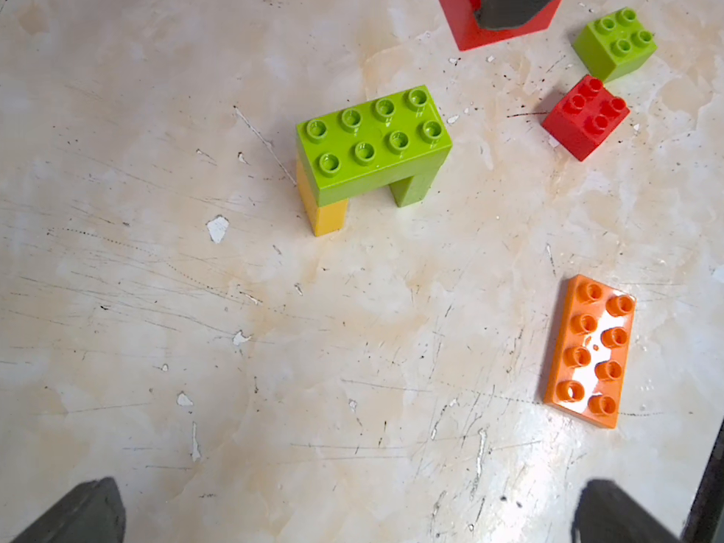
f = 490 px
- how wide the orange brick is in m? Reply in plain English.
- Something like 0.035 metres.
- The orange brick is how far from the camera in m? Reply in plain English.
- Around 0.241 metres.
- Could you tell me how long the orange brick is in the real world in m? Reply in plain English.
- Probably 0.062 metres.
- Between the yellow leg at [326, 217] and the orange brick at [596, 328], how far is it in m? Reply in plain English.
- Around 0.140 metres, point to point.
